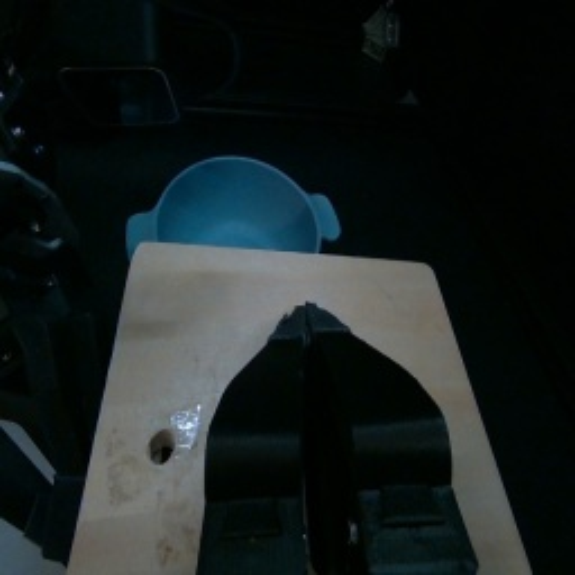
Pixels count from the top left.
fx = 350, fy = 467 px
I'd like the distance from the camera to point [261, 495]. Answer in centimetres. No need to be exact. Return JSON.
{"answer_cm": 7}
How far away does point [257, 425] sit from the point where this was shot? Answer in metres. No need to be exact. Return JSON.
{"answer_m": 0.07}
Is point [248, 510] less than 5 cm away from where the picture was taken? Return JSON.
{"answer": false}
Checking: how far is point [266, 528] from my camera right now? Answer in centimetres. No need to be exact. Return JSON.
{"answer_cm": 7}
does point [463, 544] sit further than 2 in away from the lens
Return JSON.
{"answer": true}
